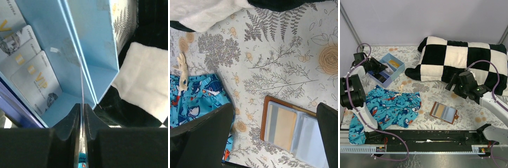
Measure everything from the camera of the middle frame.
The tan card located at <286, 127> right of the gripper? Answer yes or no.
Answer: yes
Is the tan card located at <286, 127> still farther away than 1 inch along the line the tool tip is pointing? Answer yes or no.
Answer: yes
